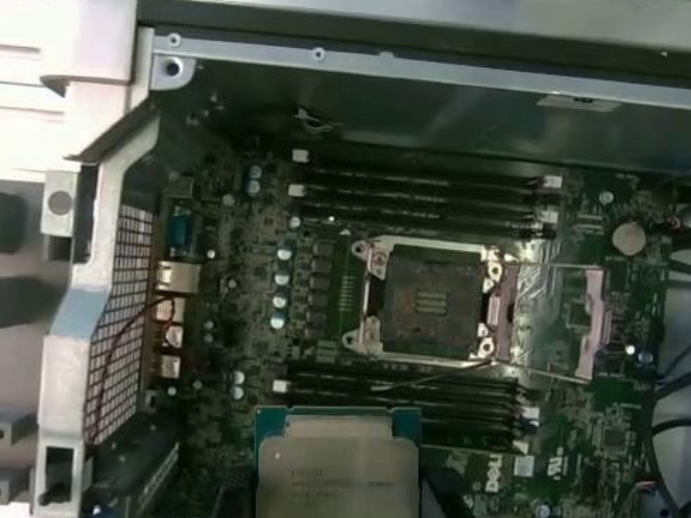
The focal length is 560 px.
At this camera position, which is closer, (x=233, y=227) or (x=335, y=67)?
(x=335, y=67)

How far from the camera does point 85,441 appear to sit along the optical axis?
0.19 m

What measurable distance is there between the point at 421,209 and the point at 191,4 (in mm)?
194

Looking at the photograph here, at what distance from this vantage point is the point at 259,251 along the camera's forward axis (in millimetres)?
342

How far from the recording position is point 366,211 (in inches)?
13.57

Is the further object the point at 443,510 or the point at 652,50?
the point at 652,50

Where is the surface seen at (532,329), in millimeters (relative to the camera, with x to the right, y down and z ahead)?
(114, 44, 352)

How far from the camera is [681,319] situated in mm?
372

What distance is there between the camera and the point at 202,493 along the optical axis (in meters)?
0.34

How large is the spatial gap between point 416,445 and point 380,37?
0.13 m

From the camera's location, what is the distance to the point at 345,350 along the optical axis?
0.34m

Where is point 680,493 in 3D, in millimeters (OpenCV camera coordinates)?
(216, 152, 371)

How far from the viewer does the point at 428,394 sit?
0.35 m

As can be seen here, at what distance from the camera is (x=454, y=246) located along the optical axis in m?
0.35

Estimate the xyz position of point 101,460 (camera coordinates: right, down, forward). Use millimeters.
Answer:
(-114, 94, 249)

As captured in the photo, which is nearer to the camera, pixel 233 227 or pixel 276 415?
pixel 276 415

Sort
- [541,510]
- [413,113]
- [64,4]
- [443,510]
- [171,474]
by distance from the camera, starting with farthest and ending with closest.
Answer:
[541,510] > [171,474] > [413,113] > [64,4] > [443,510]

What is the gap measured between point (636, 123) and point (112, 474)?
11.14 inches

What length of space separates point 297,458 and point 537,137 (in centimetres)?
22.2

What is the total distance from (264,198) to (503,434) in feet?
0.67

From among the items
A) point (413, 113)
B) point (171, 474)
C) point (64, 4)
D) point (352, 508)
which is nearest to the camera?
point (352, 508)

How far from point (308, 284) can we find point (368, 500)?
0.663 ft

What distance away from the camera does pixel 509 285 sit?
1.136ft
